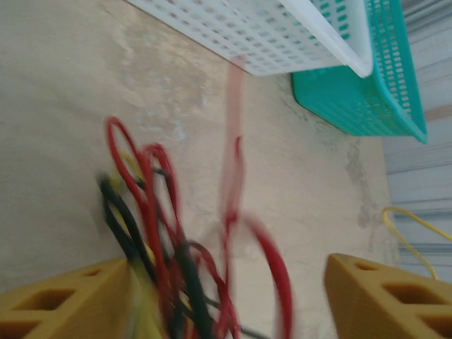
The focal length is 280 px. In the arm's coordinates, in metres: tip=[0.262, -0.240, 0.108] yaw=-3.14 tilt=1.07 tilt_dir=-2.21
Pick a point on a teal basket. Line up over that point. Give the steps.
Teal basket: at (380, 105)
Spot straight below the gripper: (105, 263)
Gap right in the picture: about 0.227 m
Gap up in the picture: about 0.160 m
Picture right, in the arm's axes = (cos(yaw), sin(yaw)) = (cos(-3.14), sin(-3.14)) = (-1.000, -0.002)
Picture up, in the arm's axes = (-sin(yaw), cos(yaw)) = (0.002, -1.000)
Move = gap right * picture right + gap up * picture up = 0.227 * (-1.000, -0.002) + 0.160 * (0.002, -1.000) = (-0.227, -0.160) m
Target = tip + move = (0.262, -0.240) + (-0.227, -0.160) = (0.035, -0.400) m
Distance to move = sqrt((-0.227)^2 + (-0.160)^2) = 0.278 m
Lined up before the move (within 0.02 m)? 0.278 >= 0.02, so no
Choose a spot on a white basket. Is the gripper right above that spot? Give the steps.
White basket: at (284, 35)
Spot straight below the gripper: (105, 263)
Gap right in the picture: about 0.069 m
Gap up in the picture: about 0.155 m
Picture right, in the arm's axes = (cos(yaw), sin(yaw)) = (cos(-3.14), sin(-3.14)) = (-1.000, -0.002)
Picture up, in the arm's axes = (-sin(yaw), cos(yaw)) = (0.002, -1.000)
Move = gap right * picture right + gap up * picture up = 0.069 * (-1.000, -0.002) + 0.155 * (0.002, -1.000) = (-0.069, -0.155) m
Target = tip + move = (0.262, -0.240) + (-0.069, -0.155) = (0.193, -0.395) m
Distance to move = sqrt((-0.069)^2 + (-0.155)^2) = 0.170 m
Lined up (within 0.02 m)? 0.170 >= 0.02, so no
